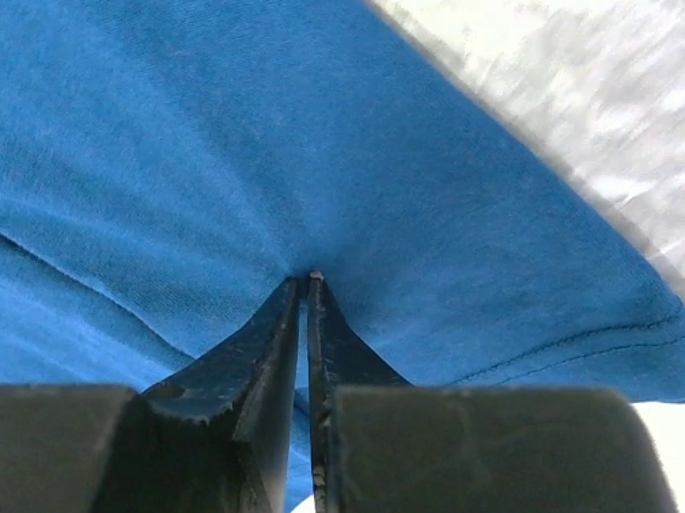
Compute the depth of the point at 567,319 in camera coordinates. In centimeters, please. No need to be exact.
14 cm or so.
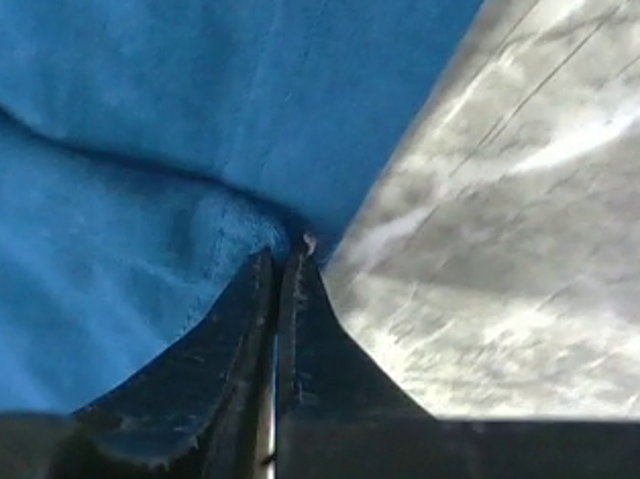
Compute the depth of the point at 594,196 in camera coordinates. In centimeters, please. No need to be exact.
13 cm or so.
